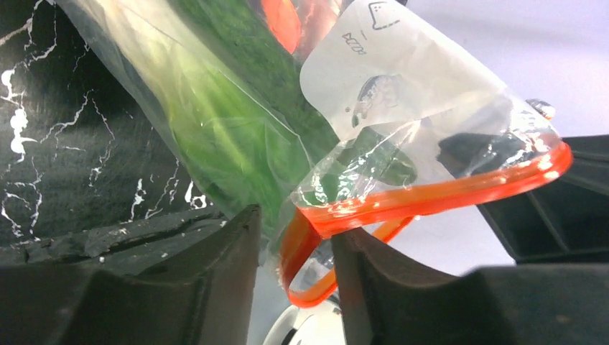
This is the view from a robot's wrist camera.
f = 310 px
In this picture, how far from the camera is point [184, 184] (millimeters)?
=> It's about 335 mm away.
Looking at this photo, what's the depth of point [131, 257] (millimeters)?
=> Looks like 317 mm.
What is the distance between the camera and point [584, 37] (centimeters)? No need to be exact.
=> The depth is 63 cm.
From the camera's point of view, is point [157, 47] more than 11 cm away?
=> Yes
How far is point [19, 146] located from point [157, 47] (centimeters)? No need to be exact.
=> About 13 cm.
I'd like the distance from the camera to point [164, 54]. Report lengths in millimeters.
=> Depth: 147 mm.
